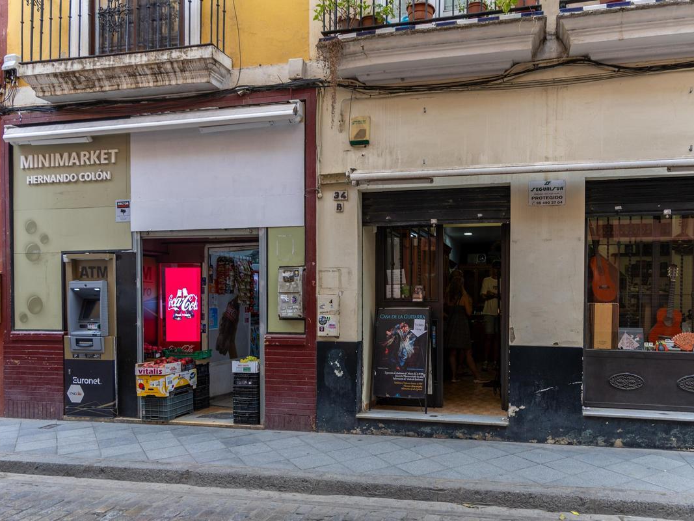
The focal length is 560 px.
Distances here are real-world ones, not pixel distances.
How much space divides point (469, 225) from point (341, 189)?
1663 mm

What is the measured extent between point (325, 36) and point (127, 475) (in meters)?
5.53

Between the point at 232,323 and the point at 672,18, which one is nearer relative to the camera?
the point at 672,18

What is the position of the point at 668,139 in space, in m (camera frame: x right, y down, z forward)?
(3.53, -1.33, 6.22)

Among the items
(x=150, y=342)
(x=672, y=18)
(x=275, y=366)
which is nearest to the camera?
(x=672, y=18)

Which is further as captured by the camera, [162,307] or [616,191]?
[162,307]

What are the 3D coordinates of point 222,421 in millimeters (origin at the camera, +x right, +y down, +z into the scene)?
(-1683, 2169, 7550)

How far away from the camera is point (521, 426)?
21.4 feet

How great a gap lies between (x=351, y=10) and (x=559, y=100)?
279 cm

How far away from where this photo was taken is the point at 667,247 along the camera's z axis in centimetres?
657

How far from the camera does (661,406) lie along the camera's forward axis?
21.0 feet

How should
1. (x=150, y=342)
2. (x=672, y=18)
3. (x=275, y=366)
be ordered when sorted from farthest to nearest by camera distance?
(x=150, y=342) → (x=275, y=366) → (x=672, y=18)

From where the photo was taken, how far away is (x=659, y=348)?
656cm

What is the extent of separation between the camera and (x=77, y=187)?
7.94 metres

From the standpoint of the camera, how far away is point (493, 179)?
6.67 meters

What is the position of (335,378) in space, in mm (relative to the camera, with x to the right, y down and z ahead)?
(-147, 1466, 7014)

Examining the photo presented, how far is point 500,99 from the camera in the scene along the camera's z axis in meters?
6.64

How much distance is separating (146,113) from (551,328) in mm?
5934

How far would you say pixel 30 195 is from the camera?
26.5 ft

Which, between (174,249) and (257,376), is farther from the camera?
(174,249)

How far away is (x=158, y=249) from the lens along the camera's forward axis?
8.56 meters

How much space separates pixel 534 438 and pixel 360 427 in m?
2.05

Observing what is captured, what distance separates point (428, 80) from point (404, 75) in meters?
0.29
